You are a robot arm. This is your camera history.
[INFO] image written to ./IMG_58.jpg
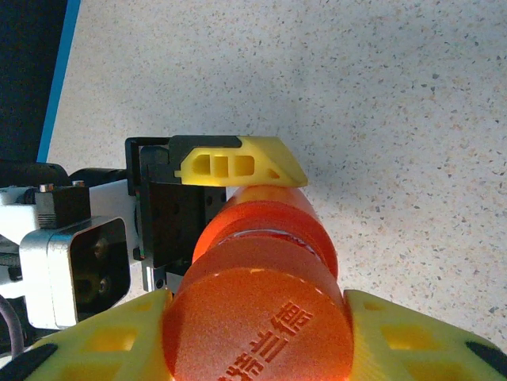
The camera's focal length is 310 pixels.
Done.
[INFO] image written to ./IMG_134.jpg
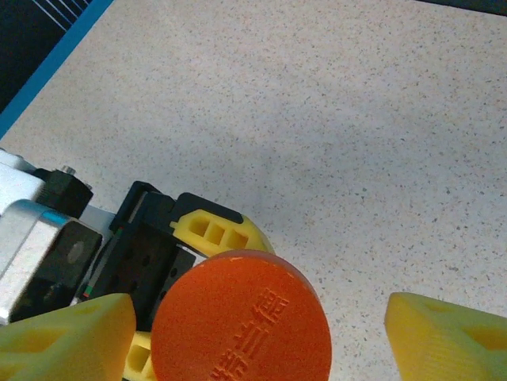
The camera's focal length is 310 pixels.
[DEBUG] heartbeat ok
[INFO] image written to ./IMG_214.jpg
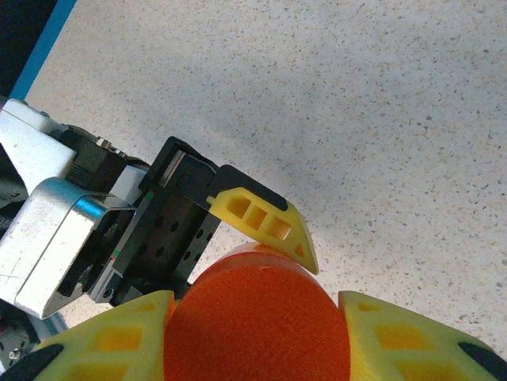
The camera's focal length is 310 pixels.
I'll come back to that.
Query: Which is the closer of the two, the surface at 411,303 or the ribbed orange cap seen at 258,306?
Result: ribbed orange cap seen at 258,306
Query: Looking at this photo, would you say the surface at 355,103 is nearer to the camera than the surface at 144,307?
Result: no
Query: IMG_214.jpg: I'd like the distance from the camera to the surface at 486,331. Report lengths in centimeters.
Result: 23.1
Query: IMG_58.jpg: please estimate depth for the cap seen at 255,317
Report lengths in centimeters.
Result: 7.5
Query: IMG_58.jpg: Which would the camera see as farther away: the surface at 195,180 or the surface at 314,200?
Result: surface at 314,200
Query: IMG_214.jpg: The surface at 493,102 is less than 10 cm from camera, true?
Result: no
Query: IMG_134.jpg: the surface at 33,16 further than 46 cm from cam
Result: yes
